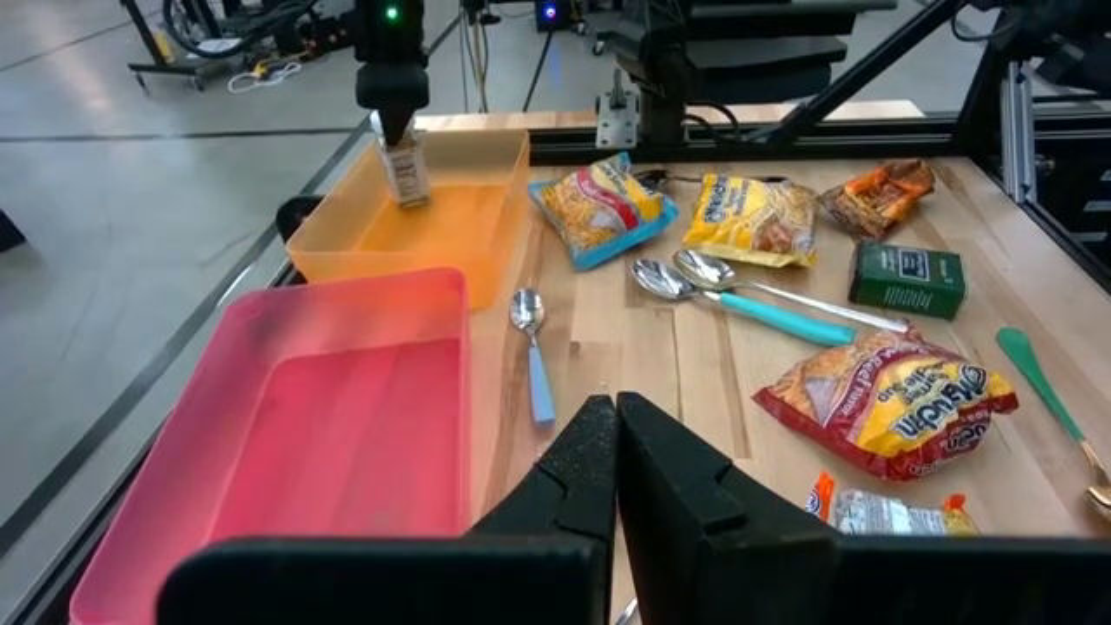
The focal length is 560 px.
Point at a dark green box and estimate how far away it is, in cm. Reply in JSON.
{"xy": [908, 278], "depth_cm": 45.5}
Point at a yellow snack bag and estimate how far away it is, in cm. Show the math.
Pixel: (754, 216)
Edges: (694, 215), (813, 227)
Size in pixels = sqrt((813 - 694)**2 + (227 - 215)**2) = 120 px
Actual size ~ 10.9 cm
Depth = focal length * actual size / size in pixels = 560 * 10.9 / 120 = 50.9 cm
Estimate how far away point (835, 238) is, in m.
0.557
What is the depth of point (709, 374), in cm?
43.6
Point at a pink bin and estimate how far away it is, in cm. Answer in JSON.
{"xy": [315, 443], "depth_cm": 41.2}
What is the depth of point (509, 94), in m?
3.463
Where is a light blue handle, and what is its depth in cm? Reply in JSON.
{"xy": [823, 332], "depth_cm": 44.0}
